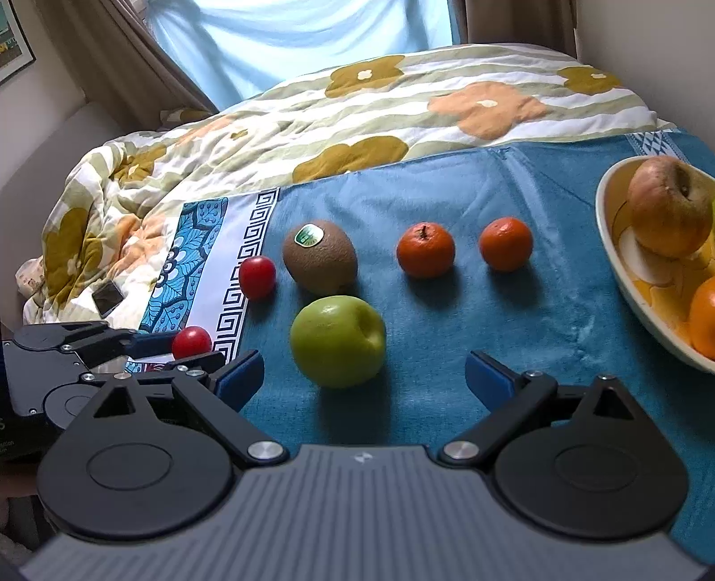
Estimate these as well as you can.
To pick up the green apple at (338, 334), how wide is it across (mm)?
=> 52 mm.
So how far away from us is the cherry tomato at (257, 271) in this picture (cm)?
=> 24.7 cm.
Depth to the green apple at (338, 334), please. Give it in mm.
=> 168 mm.
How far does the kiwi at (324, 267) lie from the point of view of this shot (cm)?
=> 22.1 cm.
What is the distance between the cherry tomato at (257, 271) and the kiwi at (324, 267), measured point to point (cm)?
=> 6.1 cm.
